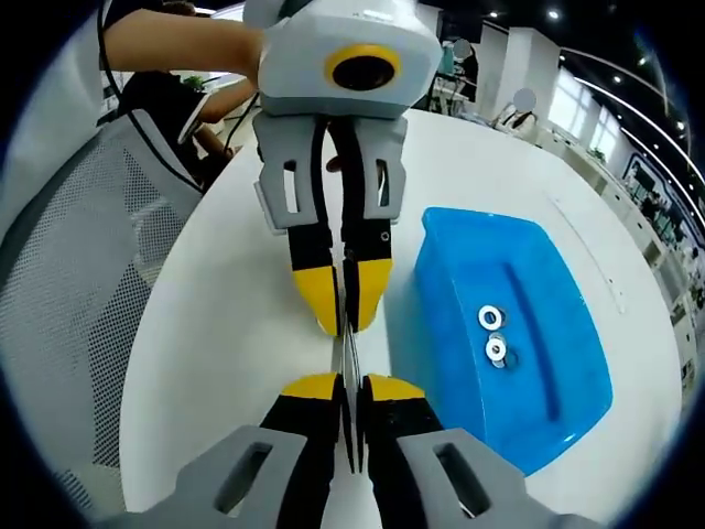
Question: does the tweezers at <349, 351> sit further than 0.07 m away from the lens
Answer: yep

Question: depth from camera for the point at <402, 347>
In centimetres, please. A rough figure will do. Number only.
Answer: 14

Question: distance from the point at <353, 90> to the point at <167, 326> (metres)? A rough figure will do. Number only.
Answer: 0.19

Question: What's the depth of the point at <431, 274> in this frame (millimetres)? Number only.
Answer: 148

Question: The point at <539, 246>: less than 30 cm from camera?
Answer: yep

